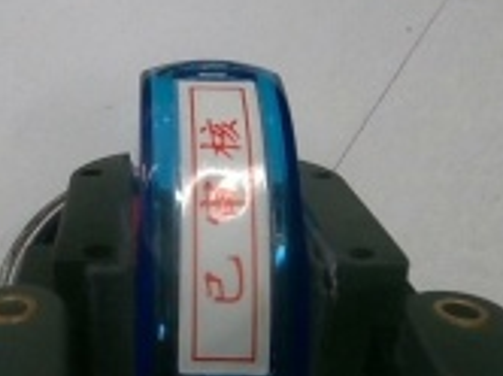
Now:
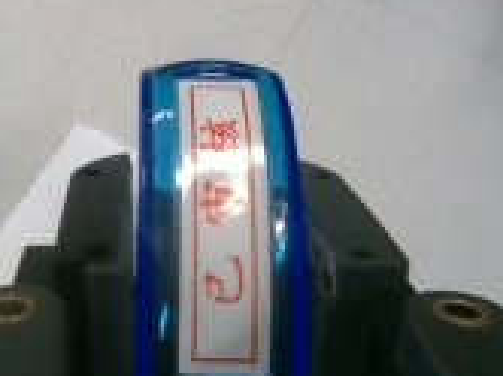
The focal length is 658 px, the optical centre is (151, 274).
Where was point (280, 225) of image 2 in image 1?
moved
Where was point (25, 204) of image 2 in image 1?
out of view
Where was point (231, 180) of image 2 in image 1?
moved
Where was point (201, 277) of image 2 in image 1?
moved
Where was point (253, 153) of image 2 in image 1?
moved
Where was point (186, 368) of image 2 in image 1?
moved
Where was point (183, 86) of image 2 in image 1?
moved
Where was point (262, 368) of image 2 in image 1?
moved
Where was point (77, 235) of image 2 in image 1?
on the gripper
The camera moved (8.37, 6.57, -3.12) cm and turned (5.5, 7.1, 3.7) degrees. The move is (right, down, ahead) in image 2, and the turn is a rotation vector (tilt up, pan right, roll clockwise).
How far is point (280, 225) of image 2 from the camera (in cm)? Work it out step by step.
Match in image 1: it moved, so can't triangulate
Depth ≈ 9.0 cm
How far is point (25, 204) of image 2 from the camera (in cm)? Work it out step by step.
Match in image 1: out of view, so can't triangulate
Depth ≈ 17.1 cm
